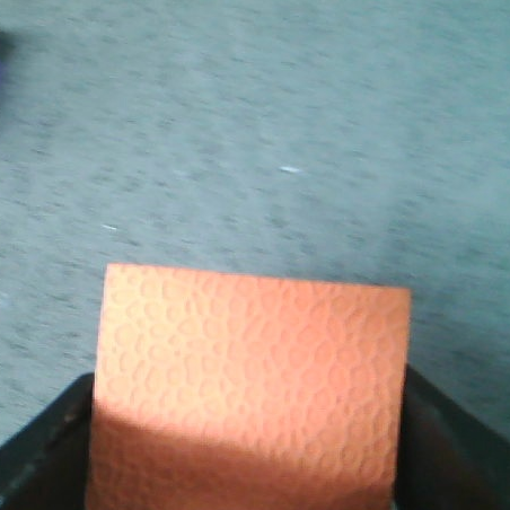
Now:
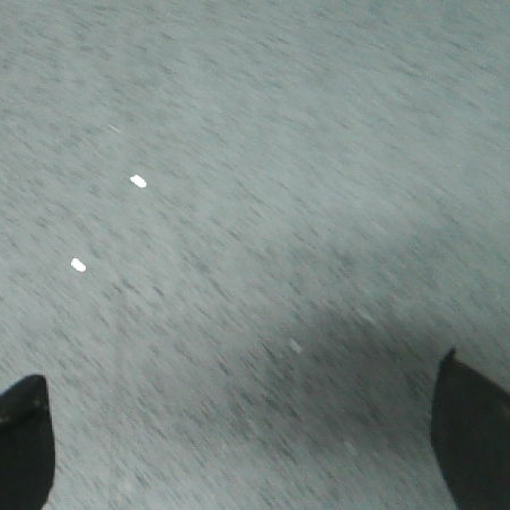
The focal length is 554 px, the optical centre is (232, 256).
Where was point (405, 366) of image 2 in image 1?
out of view
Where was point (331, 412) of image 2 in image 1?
out of view
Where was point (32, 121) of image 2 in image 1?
out of view
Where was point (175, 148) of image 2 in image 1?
out of view
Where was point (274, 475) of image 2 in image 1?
out of view
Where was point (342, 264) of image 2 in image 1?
out of view
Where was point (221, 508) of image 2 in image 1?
out of view
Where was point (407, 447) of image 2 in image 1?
out of view
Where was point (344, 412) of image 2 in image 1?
out of view
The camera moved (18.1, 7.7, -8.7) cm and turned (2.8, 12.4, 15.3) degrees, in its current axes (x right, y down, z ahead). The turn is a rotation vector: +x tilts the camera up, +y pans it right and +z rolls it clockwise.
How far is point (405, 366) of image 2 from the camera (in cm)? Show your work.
Match in image 1: out of view, so can't triangulate
Estimated depth ≈ 27.3 cm
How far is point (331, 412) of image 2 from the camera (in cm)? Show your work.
Match in image 1: out of view, so can't triangulate
Estimated depth ≈ 26.8 cm
